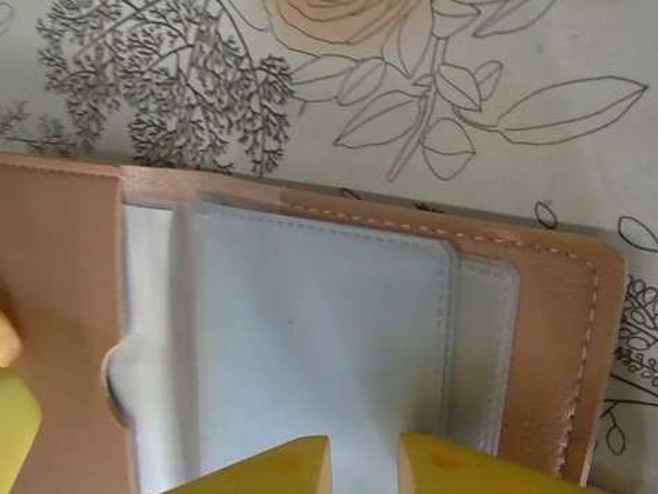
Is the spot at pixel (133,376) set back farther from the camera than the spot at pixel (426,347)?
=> yes
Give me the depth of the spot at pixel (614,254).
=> 7.6 centimetres
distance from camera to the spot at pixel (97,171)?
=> 12.2 centimetres
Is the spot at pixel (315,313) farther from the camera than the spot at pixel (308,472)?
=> yes
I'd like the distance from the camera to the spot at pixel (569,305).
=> 7.8 centimetres
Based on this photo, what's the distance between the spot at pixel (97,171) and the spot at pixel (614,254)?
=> 10.5 centimetres
